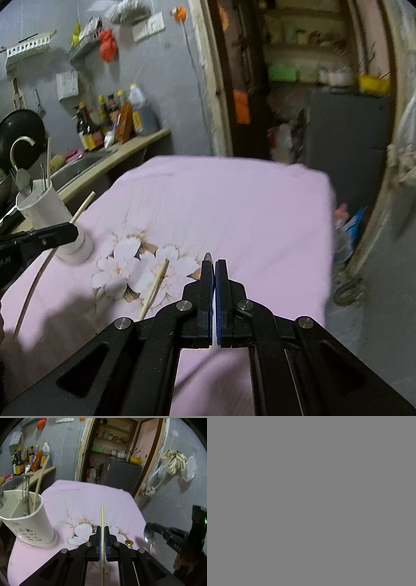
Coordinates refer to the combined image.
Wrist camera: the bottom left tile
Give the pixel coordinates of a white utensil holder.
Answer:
[27,521]

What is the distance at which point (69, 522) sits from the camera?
225mm

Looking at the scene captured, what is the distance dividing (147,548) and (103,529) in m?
0.214

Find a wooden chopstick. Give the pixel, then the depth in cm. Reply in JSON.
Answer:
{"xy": [102, 516], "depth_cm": 13.7}

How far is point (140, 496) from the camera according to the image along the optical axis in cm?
80.7

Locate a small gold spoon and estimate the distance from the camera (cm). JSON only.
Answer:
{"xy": [129, 543], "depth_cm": 22.1}

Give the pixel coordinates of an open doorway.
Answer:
(113, 456)

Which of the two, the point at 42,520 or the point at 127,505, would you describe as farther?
the point at 127,505

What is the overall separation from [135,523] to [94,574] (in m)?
0.241

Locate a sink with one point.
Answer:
[11,482]

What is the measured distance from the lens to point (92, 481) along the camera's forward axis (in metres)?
1.627

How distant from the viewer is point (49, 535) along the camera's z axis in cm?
14.1

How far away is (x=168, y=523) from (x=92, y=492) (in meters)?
0.685

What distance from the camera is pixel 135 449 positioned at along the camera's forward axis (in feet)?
4.125

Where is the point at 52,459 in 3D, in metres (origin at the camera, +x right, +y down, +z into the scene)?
(-0.455, -0.448, 0.532)

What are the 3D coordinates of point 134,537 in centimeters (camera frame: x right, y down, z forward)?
(11.1, 10.2, 24.6)

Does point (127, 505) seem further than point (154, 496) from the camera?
No

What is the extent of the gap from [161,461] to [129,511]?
0.667 metres

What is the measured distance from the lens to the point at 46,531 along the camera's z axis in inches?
4.89

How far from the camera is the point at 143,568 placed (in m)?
0.043

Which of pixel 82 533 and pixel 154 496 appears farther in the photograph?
pixel 154 496

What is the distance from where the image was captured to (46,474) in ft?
2.007

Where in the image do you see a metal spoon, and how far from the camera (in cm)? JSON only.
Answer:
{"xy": [149, 535], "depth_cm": 18.1}
